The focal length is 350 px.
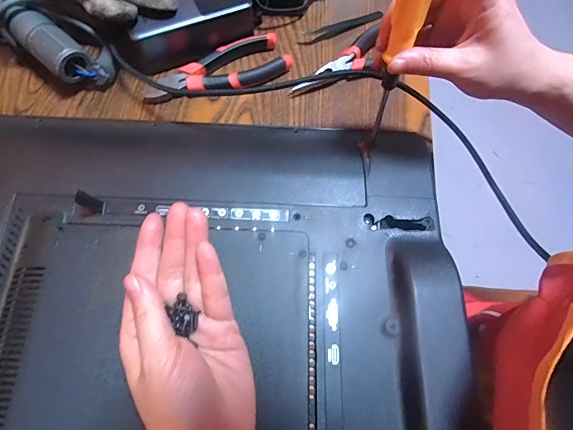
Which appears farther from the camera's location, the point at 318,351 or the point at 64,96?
the point at 64,96

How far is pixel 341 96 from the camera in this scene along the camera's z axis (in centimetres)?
39.1

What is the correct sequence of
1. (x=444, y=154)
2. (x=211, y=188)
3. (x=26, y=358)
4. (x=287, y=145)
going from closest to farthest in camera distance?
1. (x=26, y=358)
2. (x=211, y=188)
3. (x=287, y=145)
4. (x=444, y=154)

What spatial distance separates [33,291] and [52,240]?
3.6 cm

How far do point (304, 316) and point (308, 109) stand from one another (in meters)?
0.232

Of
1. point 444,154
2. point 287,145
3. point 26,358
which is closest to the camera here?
point 26,358

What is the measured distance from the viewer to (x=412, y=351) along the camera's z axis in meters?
0.254

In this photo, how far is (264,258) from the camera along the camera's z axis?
255mm

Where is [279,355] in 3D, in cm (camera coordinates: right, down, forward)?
(-0.5, 9.3, 23.2)

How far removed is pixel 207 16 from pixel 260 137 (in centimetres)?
13.7

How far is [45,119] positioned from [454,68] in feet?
1.184

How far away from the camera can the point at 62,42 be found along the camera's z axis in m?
0.335

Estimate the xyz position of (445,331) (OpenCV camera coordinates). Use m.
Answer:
(0.114, 0.083, 0.251)

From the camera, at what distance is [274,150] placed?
1.068 feet

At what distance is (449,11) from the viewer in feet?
0.767

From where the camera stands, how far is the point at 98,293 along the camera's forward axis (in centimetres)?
24.0

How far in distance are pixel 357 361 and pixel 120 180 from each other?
0.238 metres

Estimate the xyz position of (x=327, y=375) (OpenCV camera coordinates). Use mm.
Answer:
(29, 115, 253)

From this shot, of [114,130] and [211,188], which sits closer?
[211,188]

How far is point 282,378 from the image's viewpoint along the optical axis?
22.8cm

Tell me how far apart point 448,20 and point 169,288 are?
251mm

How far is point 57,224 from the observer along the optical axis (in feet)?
0.832

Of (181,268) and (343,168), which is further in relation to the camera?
(343,168)
